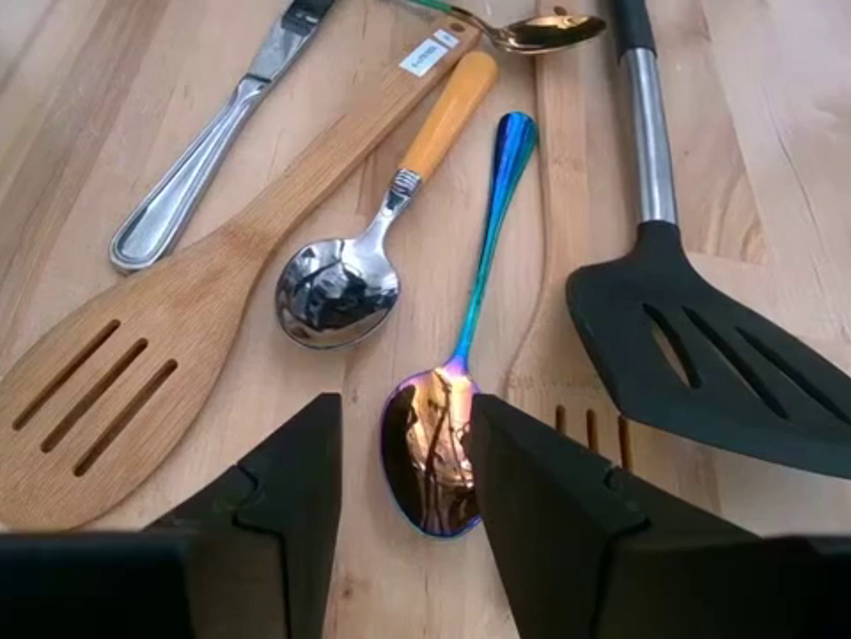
Question: A curtain drawn across the picture starting from the left side would cover which first, the orange handle seen at <451, 116> or the silver table knife seen at <202, 160>?
Answer: The silver table knife

Question: After a quarter turn clockwise of the image, which of the light wooden slotted spatula seen at <123, 384> or the orange handle seen at <451, 116> lies closer to the right edge?
Answer: The orange handle

Question: If I tell a helper to swap the iridescent rainbow-coloured metal spoon seen at <440, 451> with the silver table knife seen at <202, 160>, in which direction would they carry the iridescent rainbow-coloured metal spoon seen at <440, 451> across the image, right or left?
Answer: Left

Question: If the column index for the iridescent rainbow-coloured metal spoon seen at <440, 451> were accidentally copied from the light wooden slotted spatula seen at <123, 384>, would it be too large or too small, with columns numbered left to right?
Answer: Too small

Question: Suppose the light wooden slotted spatula seen at <123, 384> is pushed on its left side, camera view. Does it slide toward the orange handle seen at <451, 116>?
Answer: Yes

